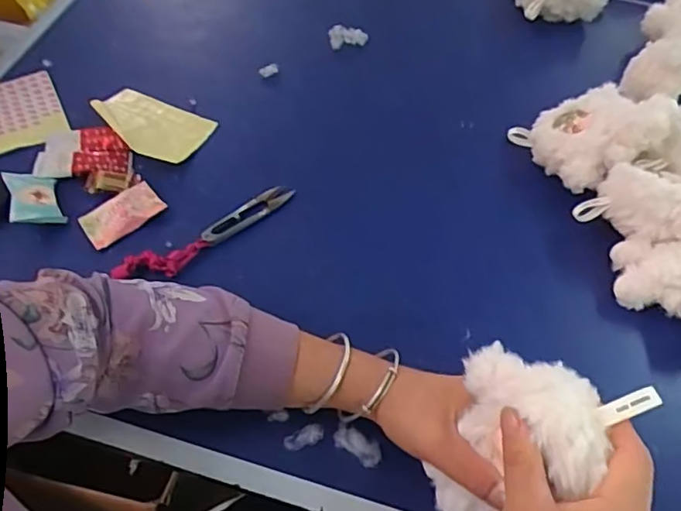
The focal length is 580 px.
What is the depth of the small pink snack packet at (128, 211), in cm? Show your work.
Edge pixels: (86, 236), (156, 193)
Real size ≈ 7.9 cm
Apparent size = √((156 − 86)² + (236 − 193)²) = 82 px
Depth = focal length × real size / apparent size = 580 × 7.9 / 82 = 55.9 cm
